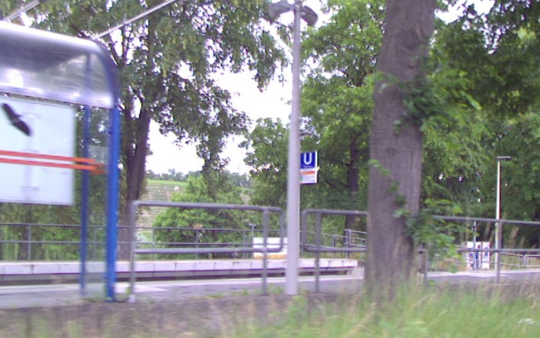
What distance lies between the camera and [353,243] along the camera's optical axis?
7911 millimetres

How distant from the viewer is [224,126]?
25.3 m

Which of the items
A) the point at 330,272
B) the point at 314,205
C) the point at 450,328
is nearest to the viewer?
the point at 450,328

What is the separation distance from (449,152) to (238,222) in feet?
93.8

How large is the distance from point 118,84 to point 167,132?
1965 cm

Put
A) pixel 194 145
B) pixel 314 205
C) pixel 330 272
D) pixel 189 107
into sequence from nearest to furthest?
pixel 314 205
pixel 330 272
pixel 189 107
pixel 194 145

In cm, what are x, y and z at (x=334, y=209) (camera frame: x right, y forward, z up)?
(73, 768, -44)

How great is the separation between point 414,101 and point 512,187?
109 feet

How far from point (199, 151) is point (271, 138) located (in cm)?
488

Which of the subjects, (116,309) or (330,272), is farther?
(330,272)

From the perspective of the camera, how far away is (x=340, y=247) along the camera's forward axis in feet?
25.4

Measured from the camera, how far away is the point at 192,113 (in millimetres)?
21178

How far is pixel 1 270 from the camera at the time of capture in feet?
45.1

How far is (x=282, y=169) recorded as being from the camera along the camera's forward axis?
27068mm

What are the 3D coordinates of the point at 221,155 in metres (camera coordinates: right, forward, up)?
(-1.78, 24.50, 0.45)

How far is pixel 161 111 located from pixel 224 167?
463cm

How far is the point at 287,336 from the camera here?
5759 mm

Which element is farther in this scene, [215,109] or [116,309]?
[215,109]

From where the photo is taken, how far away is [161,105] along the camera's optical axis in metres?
20.9

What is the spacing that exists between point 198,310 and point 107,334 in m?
0.97

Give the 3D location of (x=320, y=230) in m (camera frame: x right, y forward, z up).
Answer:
(0.56, 7.53, -0.67)

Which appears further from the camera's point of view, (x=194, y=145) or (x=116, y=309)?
(x=194, y=145)

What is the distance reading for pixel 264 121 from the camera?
25927mm
